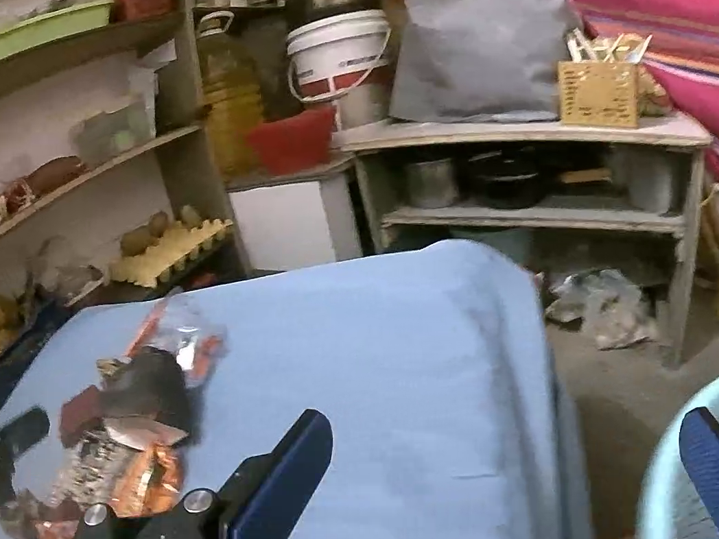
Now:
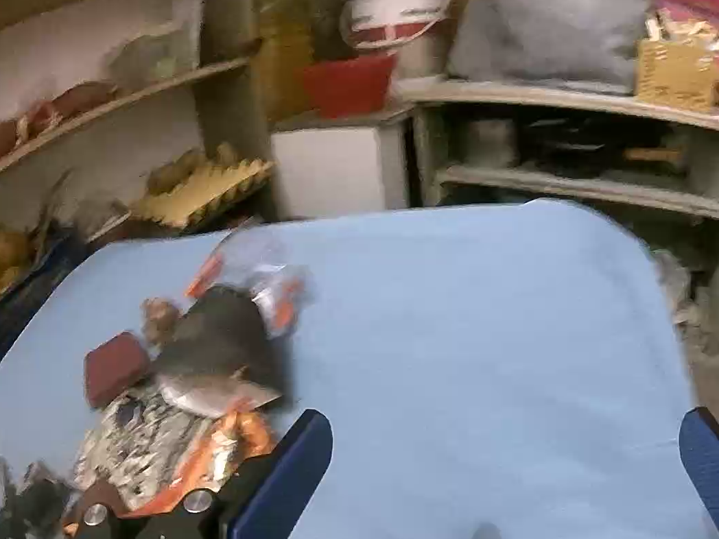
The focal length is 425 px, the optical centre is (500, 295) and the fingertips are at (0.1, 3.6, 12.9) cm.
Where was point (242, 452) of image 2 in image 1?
[158, 476]
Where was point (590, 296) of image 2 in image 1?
[446, 338]
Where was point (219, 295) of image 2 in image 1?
[146, 355]
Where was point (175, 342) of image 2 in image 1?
[116, 393]
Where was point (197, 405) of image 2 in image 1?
[133, 442]
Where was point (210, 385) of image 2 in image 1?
[141, 426]
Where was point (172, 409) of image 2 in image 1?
[116, 445]
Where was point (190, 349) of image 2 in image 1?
[126, 398]
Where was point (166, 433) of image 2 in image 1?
[112, 463]
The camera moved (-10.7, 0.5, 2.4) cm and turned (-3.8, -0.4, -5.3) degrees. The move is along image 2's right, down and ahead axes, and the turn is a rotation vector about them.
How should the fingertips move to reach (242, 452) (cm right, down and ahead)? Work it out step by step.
Same point in image 1: (158, 476)
Lens distortion: too large to triangulate
Depth by eye ≈ 18.5 cm
Right of the camera ≈ -13.8 cm
Down from the camera ≈ 8.4 cm
Offset = (right, down, depth) − fingertips = (-13.8, 8.4, 18.5) − (0.1, 3.6, 12.9) = (-13.9, 4.8, 5.6) cm
Would closing now pinch that exact spot? no
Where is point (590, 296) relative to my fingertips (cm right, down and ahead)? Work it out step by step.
Same point in image 1: (446, 338)
Lens distortion: small
Corrected for the turn = (446, 338) rotated by (3.8, 0.4, 5.3) degrees = (447, 305)
Disparity in x = 447 − 590 = -143 px
Pixels from centre = 447 − 500 = -53 px
Depth = (focal length × move right − pixels from centre × move ahead) ÷ disparity = (425 × (-10.7) − (-53) × 2.4) ÷ (-143) = (-4547.5 − (-127.2)) ÷ (-143) = -4420.3 ÷ (-143) = 30.9 cm
Right of the camera = (x − centre x) × depth ÷ focal length = (590 − 500) × 30.9 ÷ 425 = 6.5 cm
Down from the camera = (y − centre y) × depth ÷ focal length = (296 − 295) × 30.9 ÷ 425 = 0.1 cm
Offset = (right, down, depth) − fingertips = (6.5, 0.1, 30.9) − (0.1, 3.6, 12.9) = (6.4, -3.5, 18.0) cm
Would closing now pinch that exact spot? no
